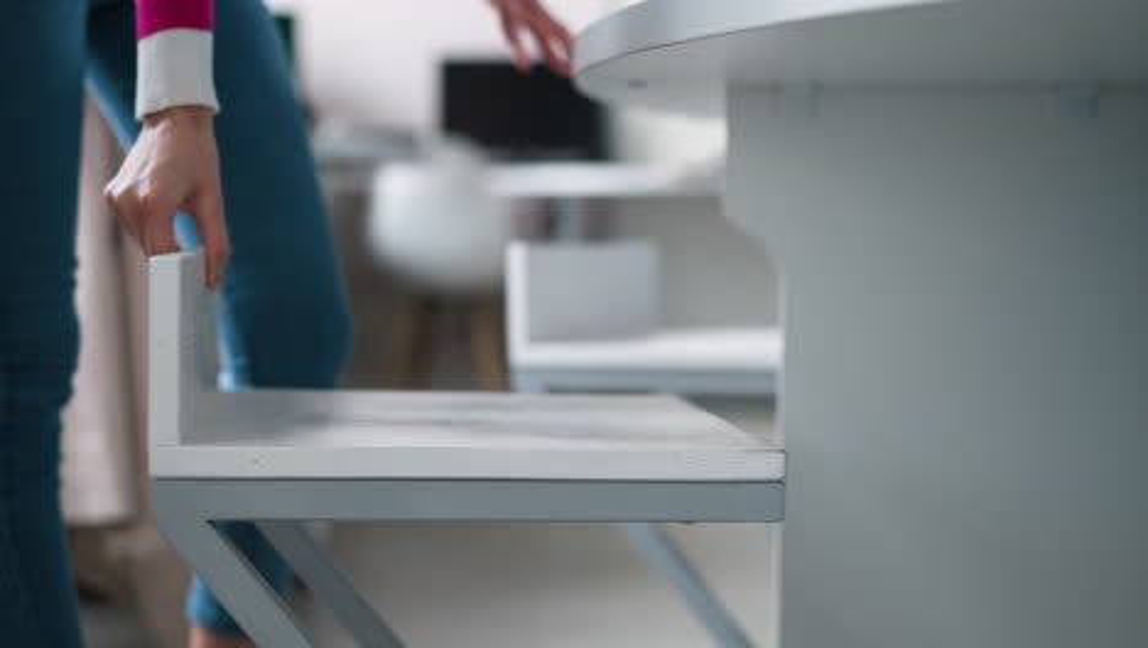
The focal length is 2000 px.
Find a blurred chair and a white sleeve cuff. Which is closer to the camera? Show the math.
Blurred chair: pixel (621, 327), depth ≈ 287.6 cm
White sleeve cuff: pixel (175, 72), depth ≈ 164.6 cm
Compare the depths: 164.6 < 287.6
Closer: white sleeve cuff
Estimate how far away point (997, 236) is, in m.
1.84
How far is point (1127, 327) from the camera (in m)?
1.82
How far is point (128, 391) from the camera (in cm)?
290.3
